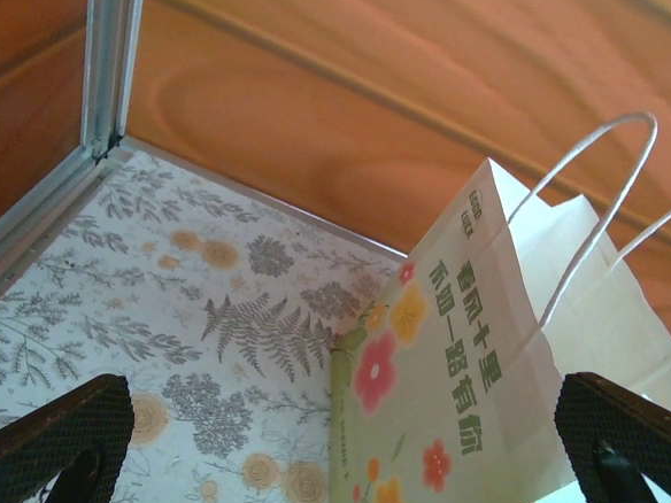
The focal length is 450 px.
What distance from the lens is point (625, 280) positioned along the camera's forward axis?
11.29 inches

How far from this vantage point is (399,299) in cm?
37.0

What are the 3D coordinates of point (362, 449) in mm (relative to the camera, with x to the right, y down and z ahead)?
(21, 153, 349)

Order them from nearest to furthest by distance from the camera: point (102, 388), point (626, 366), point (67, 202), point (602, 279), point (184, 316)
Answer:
1. point (102, 388)
2. point (626, 366)
3. point (602, 279)
4. point (184, 316)
5. point (67, 202)

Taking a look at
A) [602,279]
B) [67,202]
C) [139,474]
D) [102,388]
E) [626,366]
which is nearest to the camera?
[102,388]

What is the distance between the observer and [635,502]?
7.9 centimetres

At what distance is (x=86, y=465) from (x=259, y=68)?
1.656ft

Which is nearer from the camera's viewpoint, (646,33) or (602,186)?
(646,33)

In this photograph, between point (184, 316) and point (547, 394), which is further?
point (184, 316)

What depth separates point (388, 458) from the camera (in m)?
0.311

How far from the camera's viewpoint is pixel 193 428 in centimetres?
37.0

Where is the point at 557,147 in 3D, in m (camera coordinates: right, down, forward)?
(0.271, -0.127, 0.540)

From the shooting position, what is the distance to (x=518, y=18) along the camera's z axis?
45.2cm

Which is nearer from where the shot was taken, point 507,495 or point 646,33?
point 507,495

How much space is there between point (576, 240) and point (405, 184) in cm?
28.6

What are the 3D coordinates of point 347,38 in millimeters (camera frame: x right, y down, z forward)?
(13, -234, 484)

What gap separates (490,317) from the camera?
0.255 metres

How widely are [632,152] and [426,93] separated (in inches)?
10.27

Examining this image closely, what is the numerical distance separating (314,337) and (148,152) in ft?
1.070

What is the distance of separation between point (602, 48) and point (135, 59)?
1.723 ft

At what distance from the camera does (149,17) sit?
0.494 meters

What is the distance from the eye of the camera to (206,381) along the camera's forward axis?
40.0 centimetres

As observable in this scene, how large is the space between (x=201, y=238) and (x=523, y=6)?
0.418 meters
